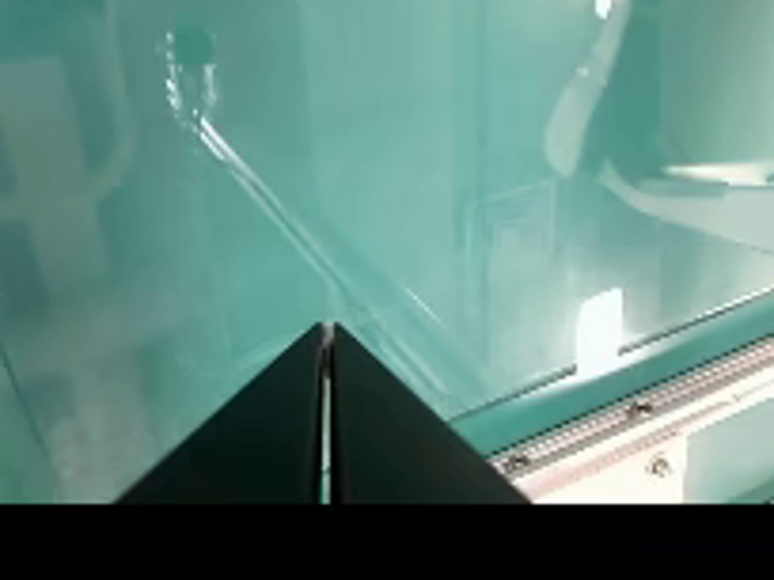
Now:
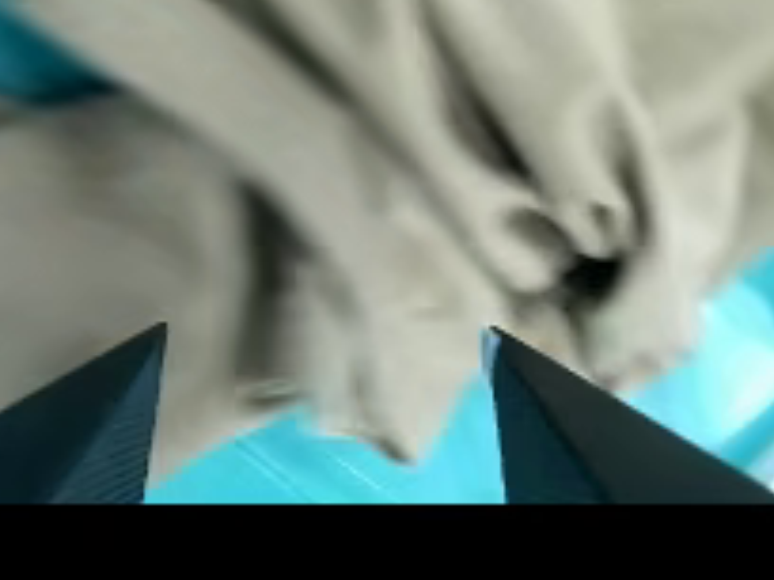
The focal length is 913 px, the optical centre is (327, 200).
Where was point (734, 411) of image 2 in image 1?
[745, 276]
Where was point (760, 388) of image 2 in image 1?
out of view
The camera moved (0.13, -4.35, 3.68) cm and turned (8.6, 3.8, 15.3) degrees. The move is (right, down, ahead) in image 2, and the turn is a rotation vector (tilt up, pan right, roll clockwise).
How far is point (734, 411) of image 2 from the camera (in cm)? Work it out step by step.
In image 1: (745, 276)
Lens distortion: small
With the camera's turn undone = (745, 276) rotated by (-8.6, -3.8, -15.3) degrees = (703, 306)
Shift in y = 306 − 411 = -105 px
Pixels from centre = 306 − 200 = 106 px
Depth = (focal length × move down − pixels from centre × move ahead) / shift = (913 × (-4.35) − 106 × 3.68) / (-105) = (-3971.55 − 390.08) / (-105) = -4361.63 / (-105) = 41.5 cm
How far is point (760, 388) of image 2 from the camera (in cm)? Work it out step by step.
In image 1: out of view, so can't triangulate
Depth by eye ≈ 42.4 cm
